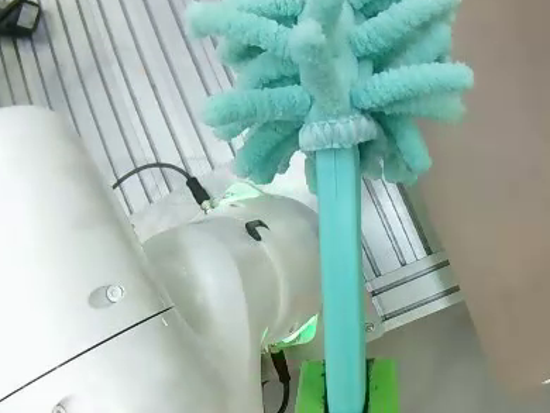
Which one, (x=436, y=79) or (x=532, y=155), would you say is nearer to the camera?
(x=436, y=79)

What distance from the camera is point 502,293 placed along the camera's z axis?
352 millimetres

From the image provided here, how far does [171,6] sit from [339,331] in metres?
0.370

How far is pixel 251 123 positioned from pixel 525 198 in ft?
0.968

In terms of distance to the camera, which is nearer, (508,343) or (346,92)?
(346,92)

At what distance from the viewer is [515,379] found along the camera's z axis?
1.159 feet

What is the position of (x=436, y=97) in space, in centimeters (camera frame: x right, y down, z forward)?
(3.5, -2.5, 10.9)

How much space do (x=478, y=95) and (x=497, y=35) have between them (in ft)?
0.159

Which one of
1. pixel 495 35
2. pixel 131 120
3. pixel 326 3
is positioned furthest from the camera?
pixel 131 120

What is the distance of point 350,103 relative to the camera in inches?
4.27

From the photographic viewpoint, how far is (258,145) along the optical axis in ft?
0.402

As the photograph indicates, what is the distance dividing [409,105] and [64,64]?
16.21 inches

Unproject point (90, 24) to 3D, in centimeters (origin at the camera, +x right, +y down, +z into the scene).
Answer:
(-16.9, -16.6, 42.8)

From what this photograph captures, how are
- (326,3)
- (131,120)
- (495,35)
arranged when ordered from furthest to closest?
(131,120) → (495,35) → (326,3)

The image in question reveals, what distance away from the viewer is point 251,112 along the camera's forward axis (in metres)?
0.112

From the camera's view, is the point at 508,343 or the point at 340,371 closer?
the point at 340,371

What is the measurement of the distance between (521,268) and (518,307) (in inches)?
1.22

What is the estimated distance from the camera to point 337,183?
0.113 m

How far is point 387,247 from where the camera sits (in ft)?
1.224

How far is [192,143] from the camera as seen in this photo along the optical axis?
409 millimetres

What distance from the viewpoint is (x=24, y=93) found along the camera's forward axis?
449 mm

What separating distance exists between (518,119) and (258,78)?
0.291m

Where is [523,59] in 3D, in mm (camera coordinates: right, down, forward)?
(179, -112, 335)
